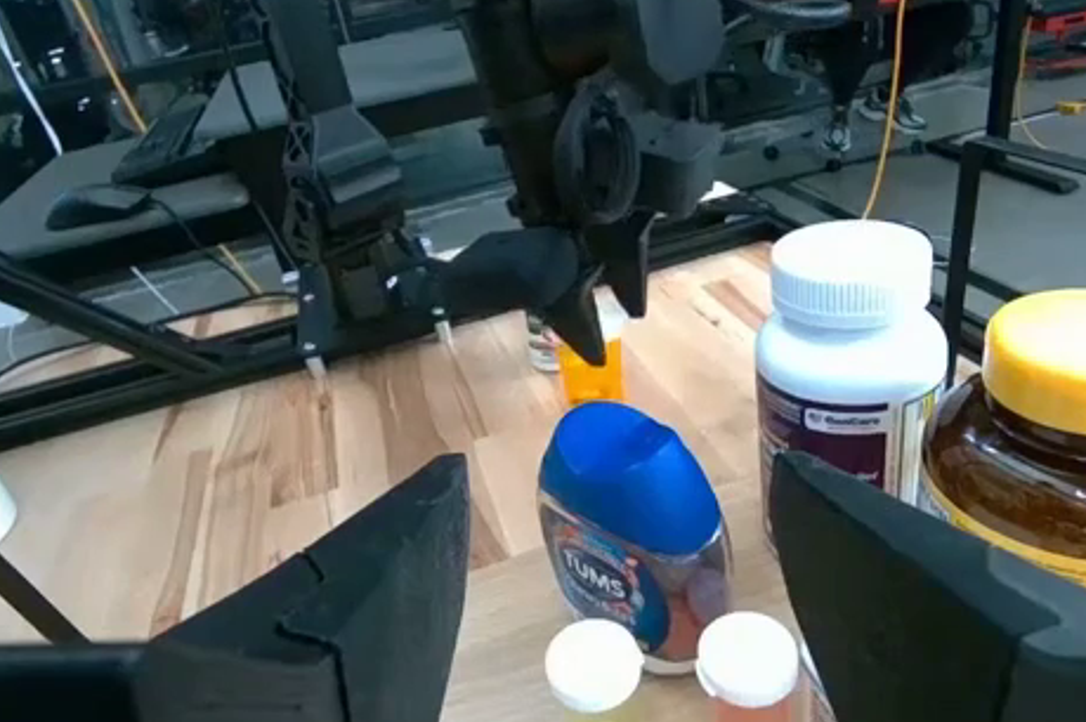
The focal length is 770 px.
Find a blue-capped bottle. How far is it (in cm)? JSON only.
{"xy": [631, 517], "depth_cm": 23.1}
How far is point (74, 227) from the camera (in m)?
0.861
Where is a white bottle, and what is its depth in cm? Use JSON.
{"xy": [853, 350], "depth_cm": 24.2}
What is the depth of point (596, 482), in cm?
23.5
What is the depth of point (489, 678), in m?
0.281
